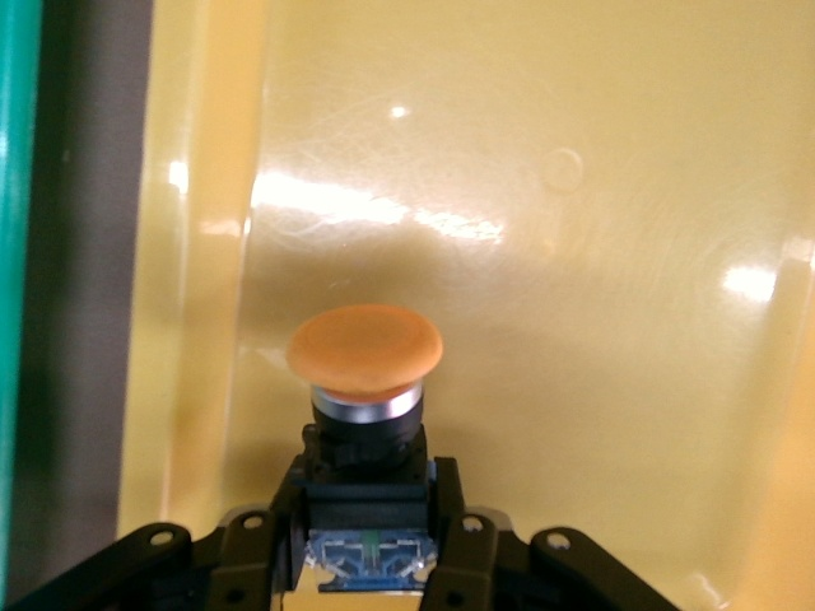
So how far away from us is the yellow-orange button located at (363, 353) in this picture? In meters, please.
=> 0.12 metres
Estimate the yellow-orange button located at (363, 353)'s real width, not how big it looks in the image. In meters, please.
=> 0.04 metres
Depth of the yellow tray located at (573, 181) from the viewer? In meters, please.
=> 0.18 metres
